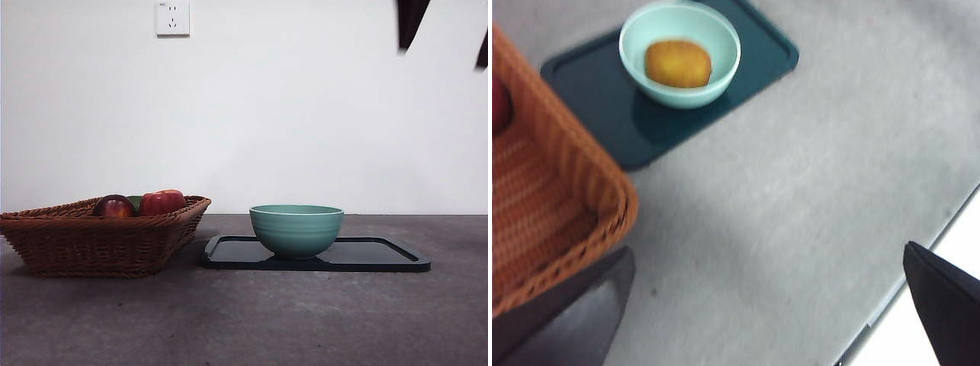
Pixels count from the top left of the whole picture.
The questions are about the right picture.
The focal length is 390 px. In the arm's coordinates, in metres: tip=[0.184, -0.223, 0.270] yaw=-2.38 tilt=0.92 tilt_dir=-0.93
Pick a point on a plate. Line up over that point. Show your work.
Plate: at (586, 86)
Spot straight below the gripper: (727, 346)
Offset right in the picture ≈ -0.168 m
Offset up in the picture ≈ 0.250 m
Picture right, in the arm's axes = (cos(yaw), sin(yaw)) = (cos(-2.38), sin(-2.38)) = (-0.724, -0.690)
Picture up, in the arm's axes = (-sin(yaw), cos(yaw)) = (0.690, -0.724)
Move = offset right * picture right + offset up * picture up = -0.168 * (-0.724, -0.690) + 0.250 * (0.690, -0.724) = (0.294, -0.065) m
New position = tip + move = (0.184, -0.223) + (0.294, -0.065) = (0.478, -0.288) m
Length of the move = sqrt(0.294^2 + (-0.065)^2) = 0.301 m
Lined up to begin with (within 0.02 m)? 0.301 >= 0.02, so no
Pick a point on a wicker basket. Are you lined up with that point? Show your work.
Wicker basket: at (543, 204)
Spot straight below the gripper: (727, 346)
Offset right in the picture ≈ -0.173 m
Offset up in the picture ≈ 0.111 m
Picture right, in the arm's axes = (cos(yaw), sin(yaw)) = (cos(-2.38), sin(-2.38)) = (-0.724, -0.690)
Picture up, in the arm's axes = (-sin(yaw), cos(yaw)) = (0.690, -0.724)
Move = offset right * picture right + offset up * picture up = -0.173 * (-0.724, -0.690) + 0.111 * (0.690, -0.724) = (0.202, 0.039) m
New position = tip + move = (0.184, -0.223) + (0.202, 0.039) = (0.386, -0.184) m
Length of the move = sqrt(0.202^2 + 0.039^2) = 0.206 m
Lined up (within 0.02 m)? 0.206 >= 0.02, so no
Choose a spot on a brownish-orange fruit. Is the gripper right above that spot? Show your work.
Brownish-orange fruit: at (678, 62)
Spot straight below the gripper: (727, 346)
Offset right in the picture ≈ -0.070 m
Offset up in the picture ≈ 0.257 m
Picture right, in the arm's axes = (cos(yaw), sin(yaw)) = (cos(-2.38), sin(-2.38)) = (-0.724, -0.690)
Picture up, in the arm's axes = (-sin(yaw), cos(yaw)) = (0.690, -0.724)
Move = offset right * picture right + offset up * picture up = -0.070 * (-0.724, -0.690) + 0.257 * (0.690, -0.724) = (0.228, -0.138) m
New position = tip + move = (0.184, -0.223) + (0.228, -0.138) = (0.412, -0.361) m
Length of the move = sqrt(0.228^2 + (-0.138)^2) = 0.267 m
Lined up (within 0.02 m)? 0.267 >= 0.02, so no
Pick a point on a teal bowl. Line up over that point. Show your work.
Teal bowl: at (634, 42)
Spot straight below the gripper: (727, 346)
Offset right in the picture ≈ -0.118 m
Offset up in the picture ≈ 0.285 m
Picture right, in the arm's axes = (cos(yaw), sin(yaw)) = (cos(-2.38), sin(-2.38)) = (-0.724, -0.690)
Picture up, in the arm's axes = (-sin(yaw), cos(yaw)) = (0.690, -0.724)
Move = offset right * picture right + offset up * picture up = -0.118 * (-0.724, -0.690) + 0.285 * (0.690, -0.724) = (0.282, -0.125) m
New position = tip + move = (0.184, -0.223) + (0.282, -0.125) = (0.466, -0.348) m
Length of the move = sqrt(0.282^2 + (-0.125)^2) = 0.308 m
Lined up to begin with (within 0.02 m)? 0.308 >= 0.02, so no
